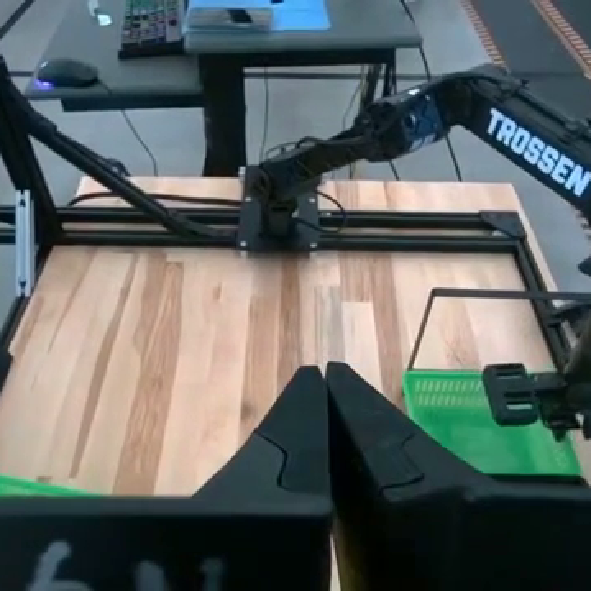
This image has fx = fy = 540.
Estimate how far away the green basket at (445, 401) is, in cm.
53.7
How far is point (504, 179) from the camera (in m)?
2.354
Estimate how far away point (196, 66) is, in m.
1.117
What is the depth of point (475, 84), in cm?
42.7
